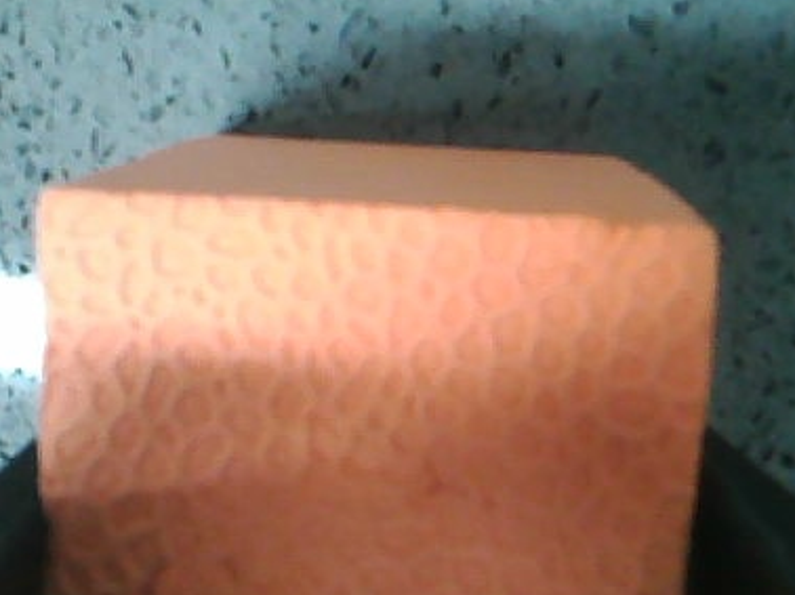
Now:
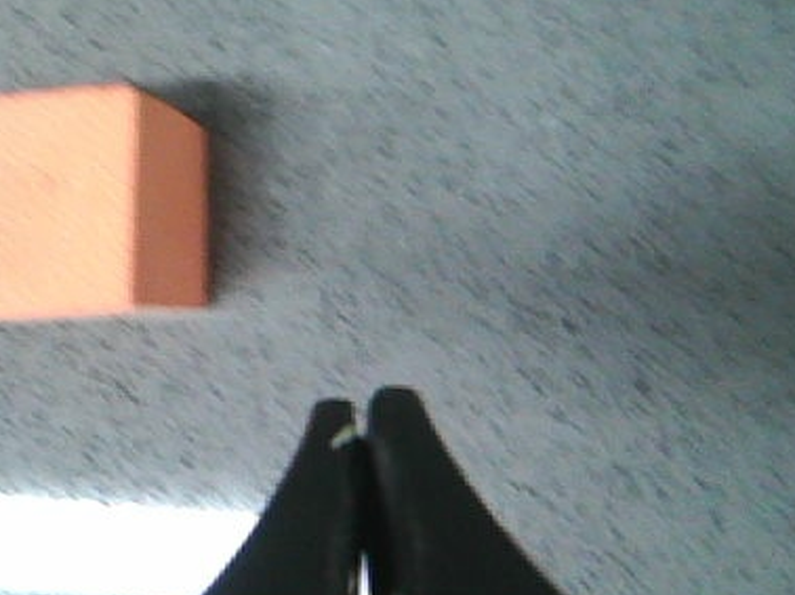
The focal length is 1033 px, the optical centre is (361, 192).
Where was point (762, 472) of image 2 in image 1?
out of view
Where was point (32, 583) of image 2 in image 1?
out of view
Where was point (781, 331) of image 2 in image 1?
out of view
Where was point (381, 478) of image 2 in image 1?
on the gripper
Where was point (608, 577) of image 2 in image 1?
out of view
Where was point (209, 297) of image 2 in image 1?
out of view
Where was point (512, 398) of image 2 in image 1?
out of view
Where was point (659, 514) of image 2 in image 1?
out of view
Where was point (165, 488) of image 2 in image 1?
out of view
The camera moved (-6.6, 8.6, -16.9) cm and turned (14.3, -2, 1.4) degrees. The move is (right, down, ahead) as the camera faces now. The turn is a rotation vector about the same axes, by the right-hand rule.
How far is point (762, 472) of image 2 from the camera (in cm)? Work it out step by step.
In image 1: out of view, so can't triangulate
Estimated depth ~ 29.2 cm
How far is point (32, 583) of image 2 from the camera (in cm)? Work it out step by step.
In image 1: out of view, so can't triangulate
Estimated depth ~ 31.9 cm
